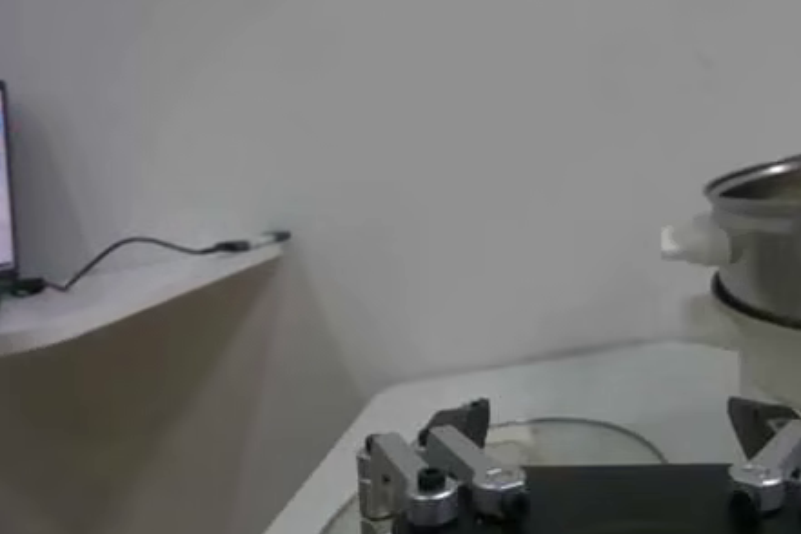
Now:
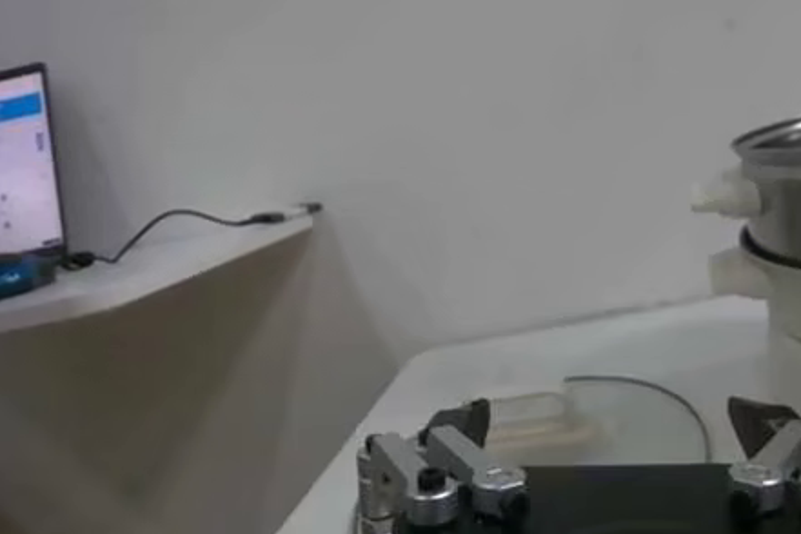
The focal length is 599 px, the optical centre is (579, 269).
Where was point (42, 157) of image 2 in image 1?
out of view
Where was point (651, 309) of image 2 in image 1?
[624, 348]
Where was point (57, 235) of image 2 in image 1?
[8, 259]
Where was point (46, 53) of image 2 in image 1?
[10, 67]
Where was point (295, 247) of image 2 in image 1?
[261, 276]
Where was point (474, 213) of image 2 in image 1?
[447, 246]
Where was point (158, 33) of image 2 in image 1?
[128, 55]
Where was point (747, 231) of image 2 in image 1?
[718, 279]
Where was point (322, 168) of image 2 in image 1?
[292, 196]
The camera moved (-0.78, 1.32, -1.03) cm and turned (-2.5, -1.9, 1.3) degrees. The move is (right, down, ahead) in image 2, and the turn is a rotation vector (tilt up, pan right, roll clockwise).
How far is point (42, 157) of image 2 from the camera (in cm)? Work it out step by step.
In image 1: out of view, so can't triangulate
Estimated depth ≈ 73.0 cm
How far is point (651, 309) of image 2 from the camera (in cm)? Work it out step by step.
In image 1: (624, 348)
Lens distortion: small
Corrected for the turn = (624, 348) rotated by (2.5, 1.9, -1.3) degrees = (645, 320)
Parallax in y = 320 − 309 = 11 px
Pixels from centre = 320 − 269 = 51 px
Depth = (focal length × move down − pixels from centre × move ahead) ÷ parallax = (599 × 1.32 − 51 × (-1.03)) ÷ 11 = (790.68 − (-52.53)) ÷ 11 = 843.21 ÷ 11 = 76.7 cm
